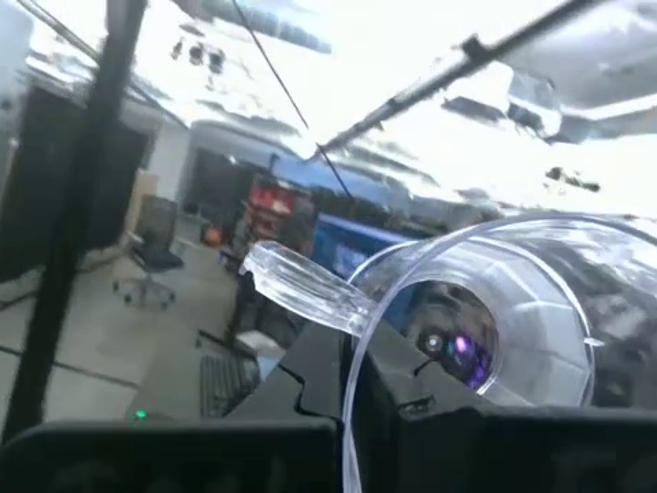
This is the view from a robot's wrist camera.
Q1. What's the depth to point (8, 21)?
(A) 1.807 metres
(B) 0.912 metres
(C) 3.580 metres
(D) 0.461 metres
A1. (C)

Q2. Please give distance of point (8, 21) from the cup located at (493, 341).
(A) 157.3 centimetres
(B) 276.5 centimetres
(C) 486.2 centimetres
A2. (C)

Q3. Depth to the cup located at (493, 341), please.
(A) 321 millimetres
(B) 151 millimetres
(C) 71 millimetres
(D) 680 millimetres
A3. (B)

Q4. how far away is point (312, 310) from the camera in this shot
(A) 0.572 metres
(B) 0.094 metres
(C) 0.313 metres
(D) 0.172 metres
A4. (B)

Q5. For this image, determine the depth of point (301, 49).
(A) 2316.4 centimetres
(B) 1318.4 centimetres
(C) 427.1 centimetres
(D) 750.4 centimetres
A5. (C)

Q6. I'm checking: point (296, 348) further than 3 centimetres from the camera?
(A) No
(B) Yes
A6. (B)

